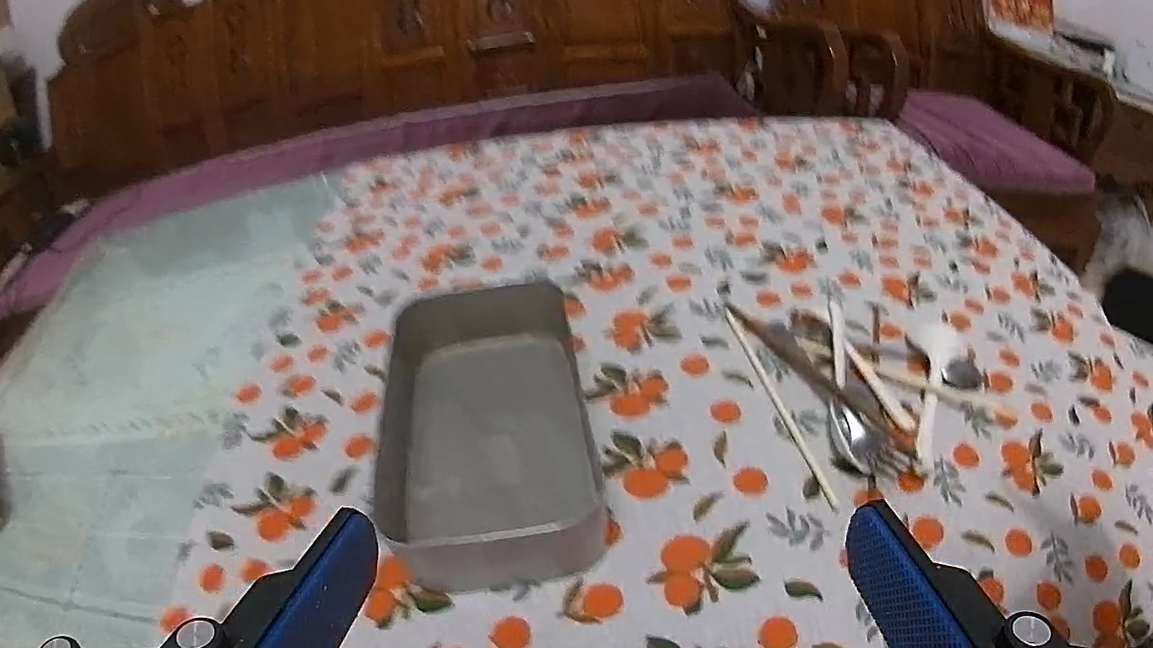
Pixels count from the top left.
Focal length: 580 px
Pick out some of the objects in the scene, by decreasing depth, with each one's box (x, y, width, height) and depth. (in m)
purple seat cushion: [896, 90, 200, 105]; 0.984 m
metal spoon: [911, 322, 52, 148]; 0.398 m
metal spoon: [827, 292, 46, 183]; 0.353 m
gray metal tray: [373, 281, 235, 309]; 0.352 m

